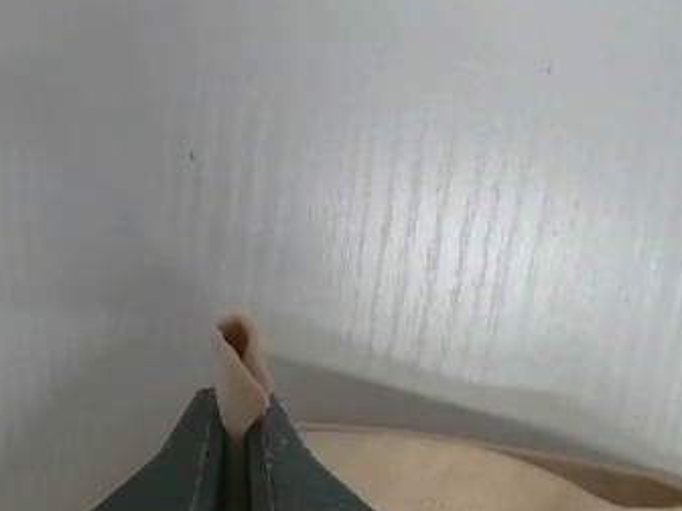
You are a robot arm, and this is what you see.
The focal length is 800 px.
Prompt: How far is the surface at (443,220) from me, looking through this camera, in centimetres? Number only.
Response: 16.9

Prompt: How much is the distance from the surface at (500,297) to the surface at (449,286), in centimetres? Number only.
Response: 1.1

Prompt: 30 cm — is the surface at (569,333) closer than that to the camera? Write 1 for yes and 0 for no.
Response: 1

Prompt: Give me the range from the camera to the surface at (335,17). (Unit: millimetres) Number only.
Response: 157

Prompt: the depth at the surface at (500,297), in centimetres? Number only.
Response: 17.4

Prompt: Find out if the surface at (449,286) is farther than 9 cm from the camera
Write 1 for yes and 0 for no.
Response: 1

